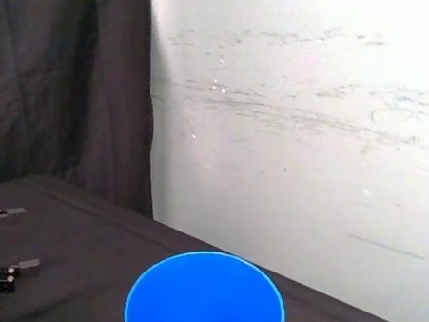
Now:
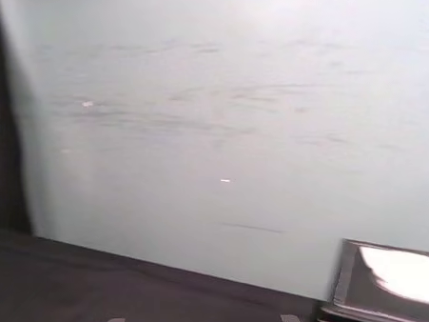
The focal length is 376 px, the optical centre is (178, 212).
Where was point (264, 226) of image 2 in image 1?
[405, 249]
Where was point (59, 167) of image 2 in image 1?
[183, 151]
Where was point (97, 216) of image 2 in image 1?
[214, 206]
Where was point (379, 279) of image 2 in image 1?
out of view
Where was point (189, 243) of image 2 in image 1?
[309, 250]
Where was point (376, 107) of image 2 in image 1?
out of view
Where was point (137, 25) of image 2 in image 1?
[292, 10]
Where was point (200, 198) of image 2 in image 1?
[331, 206]
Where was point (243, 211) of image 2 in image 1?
[380, 229]
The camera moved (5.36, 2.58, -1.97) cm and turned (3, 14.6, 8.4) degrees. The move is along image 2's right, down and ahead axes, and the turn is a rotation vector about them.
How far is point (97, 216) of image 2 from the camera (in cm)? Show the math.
Match in image 1: (214, 206)
Lens distortion: small
With the camera's turn undone = (214, 206) rotated by (-3, -14.6, -8.4) degrees = (118, 228)
Disparity in x = 118 - 97 = 21 px
Pixels from centre = 118 - 178 = -60 px
Depth = (focal length · move right - pixels from centre · move ahead) / disparity = (376 · 5.36 - (-60) · (-1.97)) / 21 = (2015.36 - 118.2) / 21 = 1897.16 / 21 = 90.3 cm
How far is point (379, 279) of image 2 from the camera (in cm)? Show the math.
Match in image 1: out of view, so can't triangulate
Estimated depth ≈ 29.9 cm
